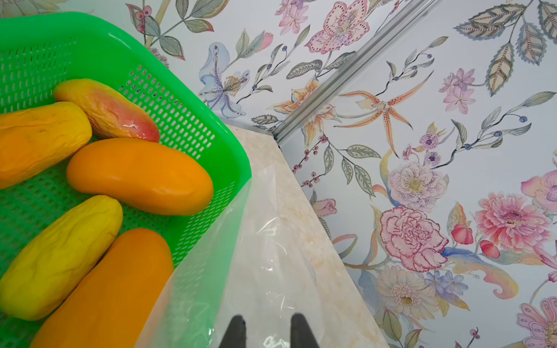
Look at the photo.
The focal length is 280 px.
For this image, determine the depth of pixel (332,256). Roughly is fine.
66cm

50cm — is pixel (363,257) closer than that to the camera? (Y/N)
N

is pixel (332,159) behind pixel (507,73) depth-wise
(Y/N)
Y

Who is nearer to the camera, pixel (130,83) or pixel (366,154)?
pixel (130,83)

How far is pixel (332,256) from pixel (507,73)? Roughly is fine.
53cm

the depth at pixel (260,41)? Roughly is fine.
54cm

What's the length of the vector from pixel (130,83) to pixel (260,41)? Roughly is fine.
27cm

Q: distance between pixel (363,257) and pixel (366,154)? Roughly is fine.
25cm

